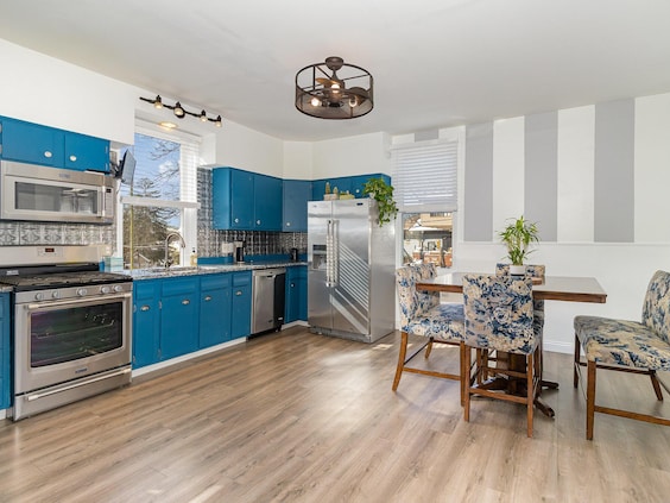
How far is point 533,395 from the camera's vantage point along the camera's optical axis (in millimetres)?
2794

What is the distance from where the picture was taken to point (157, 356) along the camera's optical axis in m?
3.69

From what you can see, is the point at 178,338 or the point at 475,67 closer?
the point at 475,67

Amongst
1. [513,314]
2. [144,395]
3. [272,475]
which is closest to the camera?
[272,475]

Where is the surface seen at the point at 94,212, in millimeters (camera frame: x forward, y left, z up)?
(3391, 2049, 335)

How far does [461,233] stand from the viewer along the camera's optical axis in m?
4.93

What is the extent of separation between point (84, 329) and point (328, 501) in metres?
2.30

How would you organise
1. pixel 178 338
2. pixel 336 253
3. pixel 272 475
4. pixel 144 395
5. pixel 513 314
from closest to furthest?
pixel 272 475 < pixel 513 314 < pixel 144 395 < pixel 178 338 < pixel 336 253

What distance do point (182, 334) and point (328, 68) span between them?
111 inches

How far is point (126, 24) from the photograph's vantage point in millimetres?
2703

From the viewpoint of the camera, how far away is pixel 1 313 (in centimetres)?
266

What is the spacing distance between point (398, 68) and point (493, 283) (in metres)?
2.00

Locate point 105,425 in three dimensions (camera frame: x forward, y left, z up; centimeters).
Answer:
(266, 154, -116)

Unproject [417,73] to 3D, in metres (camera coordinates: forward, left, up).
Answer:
(3.42, -0.72, 1.56)

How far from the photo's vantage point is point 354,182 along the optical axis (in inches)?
213

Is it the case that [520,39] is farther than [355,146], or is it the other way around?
[355,146]

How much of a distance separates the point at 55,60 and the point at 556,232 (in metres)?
5.08

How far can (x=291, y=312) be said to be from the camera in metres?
5.41

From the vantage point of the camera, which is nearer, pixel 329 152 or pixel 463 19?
pixel 463 19

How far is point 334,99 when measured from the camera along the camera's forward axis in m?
2.63

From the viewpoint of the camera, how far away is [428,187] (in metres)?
5.21

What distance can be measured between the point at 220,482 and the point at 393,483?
35.3 inches

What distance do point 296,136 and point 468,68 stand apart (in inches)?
109
